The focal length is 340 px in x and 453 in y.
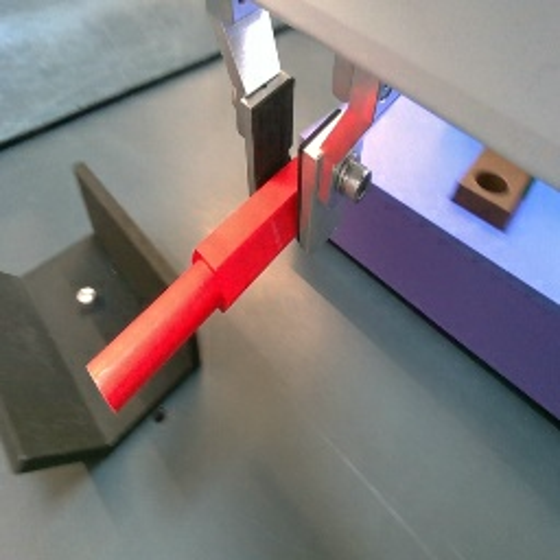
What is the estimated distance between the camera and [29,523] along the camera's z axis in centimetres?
15.4

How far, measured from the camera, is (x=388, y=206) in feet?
0.685

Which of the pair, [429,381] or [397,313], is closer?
[429,381]

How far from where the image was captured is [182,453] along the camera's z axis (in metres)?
0.173

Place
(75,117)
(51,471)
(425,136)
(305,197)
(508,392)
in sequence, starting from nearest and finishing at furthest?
1. (305,197)
2. (51,471)
3. (508,392)
4. (425,136)
5. (75,117)

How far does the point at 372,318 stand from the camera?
0.223 metres

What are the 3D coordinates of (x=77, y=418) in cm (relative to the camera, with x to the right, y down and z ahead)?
(-9.6, 5.1, 16.6)

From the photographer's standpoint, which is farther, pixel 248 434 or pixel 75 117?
pixel 75 117

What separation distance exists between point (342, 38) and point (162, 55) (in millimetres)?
385

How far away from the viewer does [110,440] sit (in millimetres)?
168

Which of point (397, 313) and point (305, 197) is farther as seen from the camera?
point (397, 313)

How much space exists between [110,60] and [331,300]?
1.034 ft

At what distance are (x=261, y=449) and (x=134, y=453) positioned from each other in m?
0.064

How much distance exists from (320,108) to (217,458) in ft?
1.000

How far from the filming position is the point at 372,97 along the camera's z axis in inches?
4.30

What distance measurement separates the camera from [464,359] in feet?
0.683

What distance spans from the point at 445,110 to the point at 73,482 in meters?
0.190

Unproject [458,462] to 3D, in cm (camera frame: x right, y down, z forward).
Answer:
(9.5, 7.1, 17.5)

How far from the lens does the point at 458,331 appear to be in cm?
20.8

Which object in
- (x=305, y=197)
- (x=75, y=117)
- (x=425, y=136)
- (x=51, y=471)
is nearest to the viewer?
(x=305, y=197)

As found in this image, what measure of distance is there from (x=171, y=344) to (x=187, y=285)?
0.017m

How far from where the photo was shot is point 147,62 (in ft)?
1.265

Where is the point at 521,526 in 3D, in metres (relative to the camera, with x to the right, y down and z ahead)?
(0.117, 0.087, 0.160)
